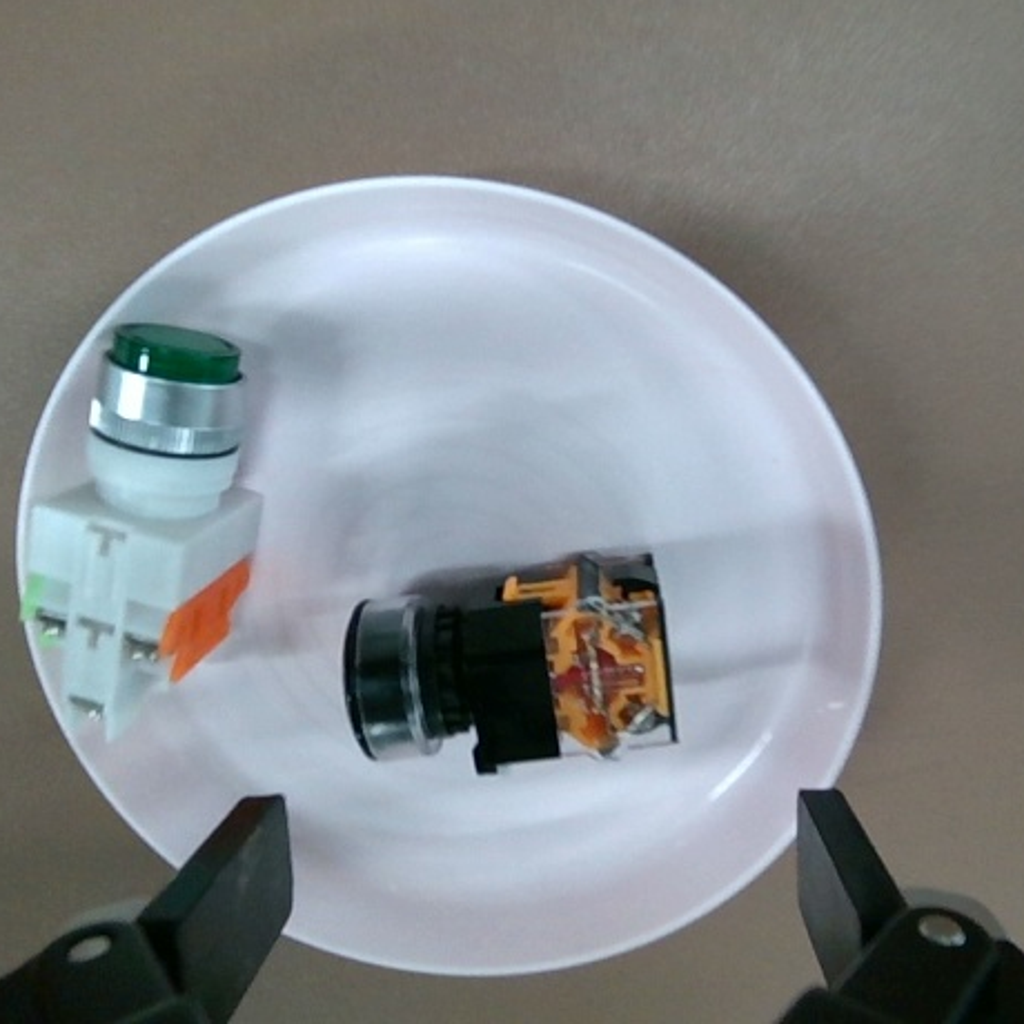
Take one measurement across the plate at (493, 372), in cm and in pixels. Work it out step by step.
True size ≈ 18.6 cm
Edge pixels: (354, 183), (557, 966)
Size in the image = √((557 - 354)² + (966 - 183)²) = 809 px
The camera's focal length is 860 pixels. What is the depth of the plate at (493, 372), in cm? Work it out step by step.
Depth = focal length × true size / size in the image = 860 × 18.6 / 809 = 19.8 cm
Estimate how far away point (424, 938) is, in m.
0.216
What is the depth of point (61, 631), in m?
0.170
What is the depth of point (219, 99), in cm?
17.3
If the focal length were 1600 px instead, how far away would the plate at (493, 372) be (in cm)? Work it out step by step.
Depth = focal length × true size / size in the image = 1600 × 18.6 / 809 = 36.8 cm
